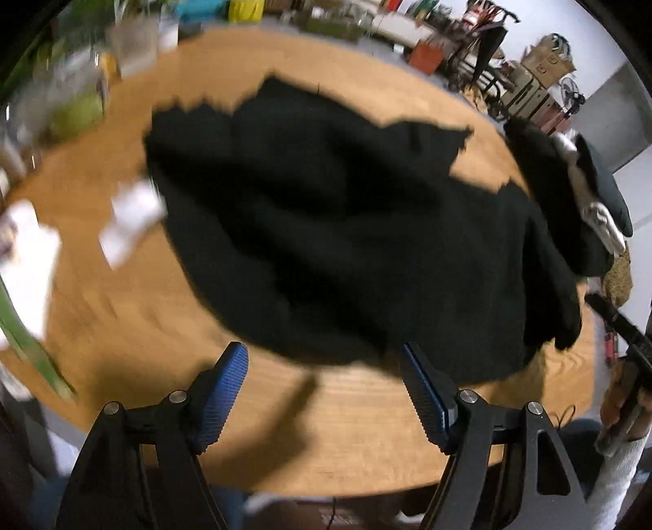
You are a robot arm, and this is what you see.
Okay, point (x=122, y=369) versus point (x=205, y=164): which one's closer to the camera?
point (x=122, y=369)

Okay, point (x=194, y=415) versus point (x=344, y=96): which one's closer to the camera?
point (x=194, y=415)

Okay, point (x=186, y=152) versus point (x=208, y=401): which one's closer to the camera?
point (x=208, y=401)

